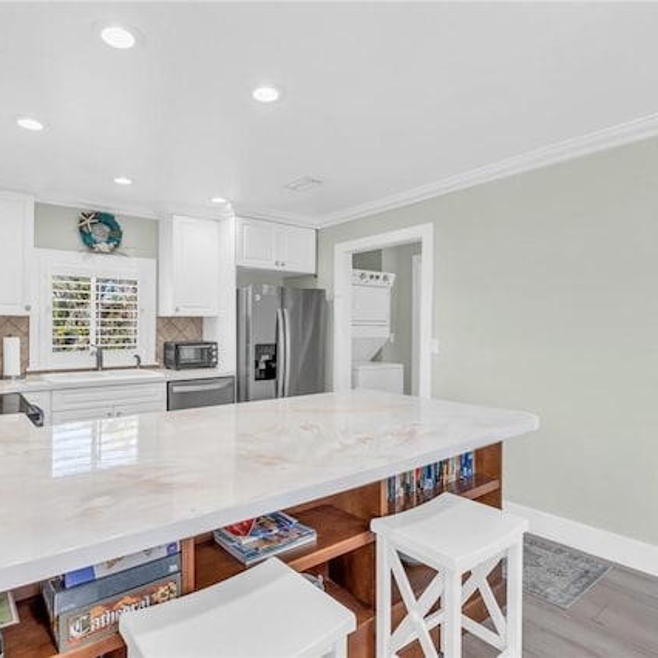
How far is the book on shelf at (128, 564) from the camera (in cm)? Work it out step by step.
Opposite edges: (61, 582), (180, 546)
Real size ~ 27.9 cm
Size in pixels = sqrt((180 - 61)**2 + (582 - 546)**2) = 124 px
Focal length ~ 460 px
Distance = focal length * real size / size in pixels = 460 * 27.9 / 124 = 103.5 cm
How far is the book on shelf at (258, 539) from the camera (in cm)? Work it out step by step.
Opposite edges: (225, 550), (307, 525)
Real size ~ 25.0 cm
Size in pixels = sqrt((307 - 225)**2 + (550 - 525)**2) = 86 px
Distance = focal length * real size / size in pixels = 460 * 25.0 / 86 = 133.7 cm
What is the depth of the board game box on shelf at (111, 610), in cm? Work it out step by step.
Opposite edges: (53, 637), (181, 588)
Real size ~ 29.4 cm
Size in pixels = sqrt((181 - 53)**2 + (637 - 588)**2) = 137 px
Distance = focal length * real size / size in pixels = 460 * 29.4 / 137 = 98.7 cm
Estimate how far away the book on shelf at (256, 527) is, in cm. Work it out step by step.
Opposite edges: (215, 535), (288, 515)
Real size ~ 22.9 cm
Size in pixels = sqrt((288 - 215)**2 + (535 - 515)**2) = 76 px
Distance = focal length * real size / size in pixels = 460 * 22.9 / 76 = 138.6 cm
